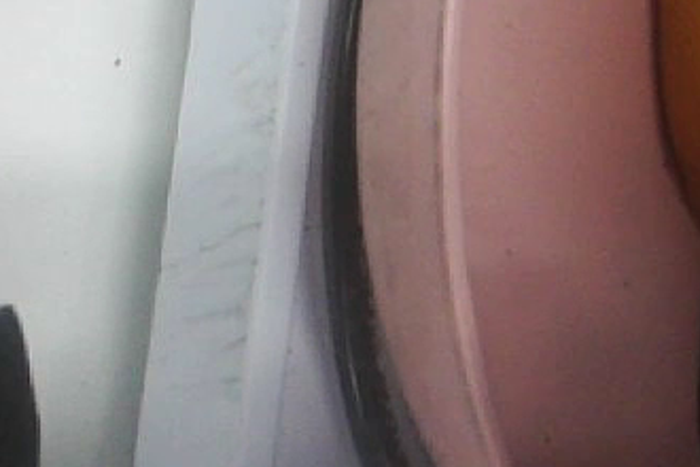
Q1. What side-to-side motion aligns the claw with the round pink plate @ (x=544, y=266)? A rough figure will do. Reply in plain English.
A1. About 37 millimetres right, I think.

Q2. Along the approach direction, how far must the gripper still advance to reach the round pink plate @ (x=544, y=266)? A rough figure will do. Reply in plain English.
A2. 69 millimetres ahead.

